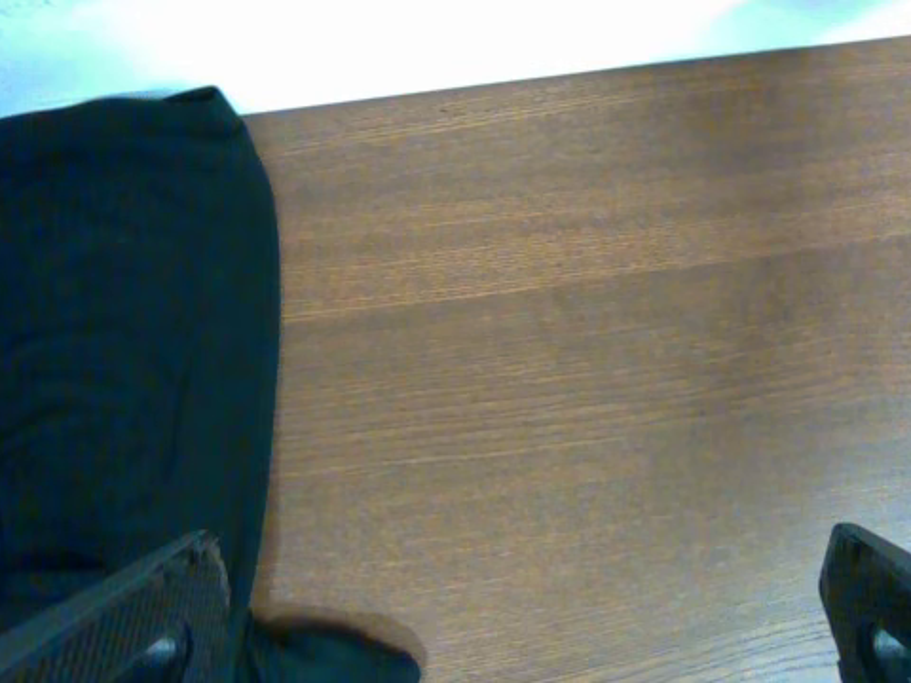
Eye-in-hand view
| sideways alignment to the black garment near (99,239) | 27.7cm to the left |
| gripper advance to level with the black garment near (99,239) | 31.1cm |
